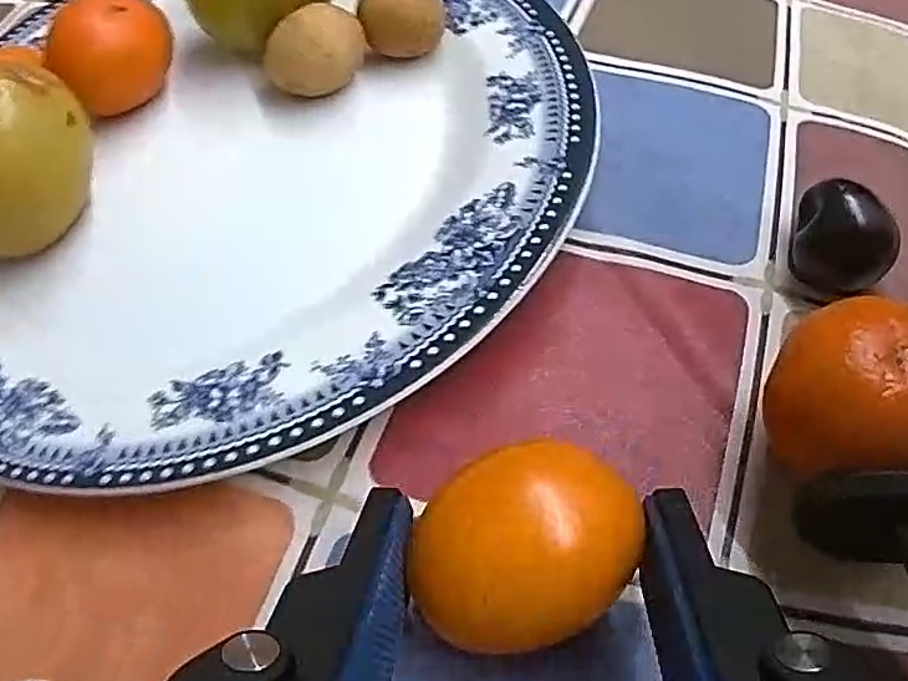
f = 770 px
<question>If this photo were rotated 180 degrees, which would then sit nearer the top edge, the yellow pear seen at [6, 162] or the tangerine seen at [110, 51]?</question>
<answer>the yellow pear</answer>
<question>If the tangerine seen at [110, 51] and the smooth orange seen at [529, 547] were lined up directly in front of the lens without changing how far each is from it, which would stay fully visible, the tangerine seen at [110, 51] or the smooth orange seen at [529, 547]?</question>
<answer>the smooth orange</answer>
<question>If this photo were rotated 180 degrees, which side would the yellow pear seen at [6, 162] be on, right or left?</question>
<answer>right</answer>
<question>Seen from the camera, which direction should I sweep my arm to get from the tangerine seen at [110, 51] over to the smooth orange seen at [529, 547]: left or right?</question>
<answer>right</answer>
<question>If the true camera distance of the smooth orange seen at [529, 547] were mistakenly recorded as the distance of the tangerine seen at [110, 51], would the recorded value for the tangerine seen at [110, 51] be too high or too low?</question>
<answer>too low</answer>
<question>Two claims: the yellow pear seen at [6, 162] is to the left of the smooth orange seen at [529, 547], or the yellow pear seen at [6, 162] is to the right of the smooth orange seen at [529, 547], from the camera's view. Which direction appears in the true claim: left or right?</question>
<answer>left</answer>
